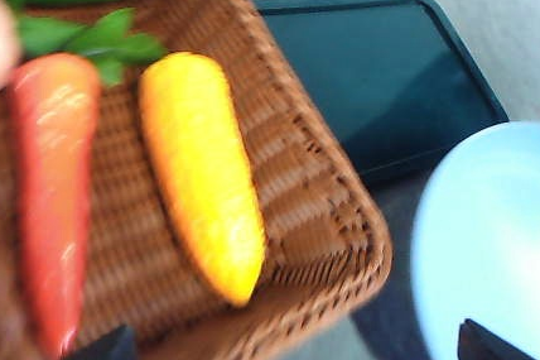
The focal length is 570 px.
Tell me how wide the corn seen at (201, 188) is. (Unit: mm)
47
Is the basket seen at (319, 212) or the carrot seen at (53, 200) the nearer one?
carrot
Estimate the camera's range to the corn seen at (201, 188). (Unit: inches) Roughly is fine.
11
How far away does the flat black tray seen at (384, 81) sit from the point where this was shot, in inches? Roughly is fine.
18
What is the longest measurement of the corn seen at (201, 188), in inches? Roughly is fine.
5
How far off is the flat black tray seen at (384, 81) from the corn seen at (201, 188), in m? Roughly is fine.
0.24
